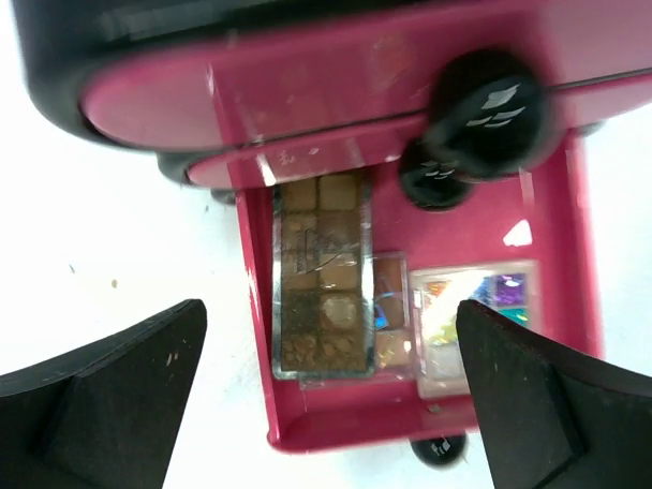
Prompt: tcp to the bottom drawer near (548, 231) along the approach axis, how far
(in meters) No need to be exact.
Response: Around 0.08 meters forward.

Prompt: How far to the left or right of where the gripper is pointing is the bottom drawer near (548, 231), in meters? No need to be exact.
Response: That's 0.12 meters to the right.

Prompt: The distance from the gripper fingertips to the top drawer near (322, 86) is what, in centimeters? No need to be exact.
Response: approx 8 centimeters

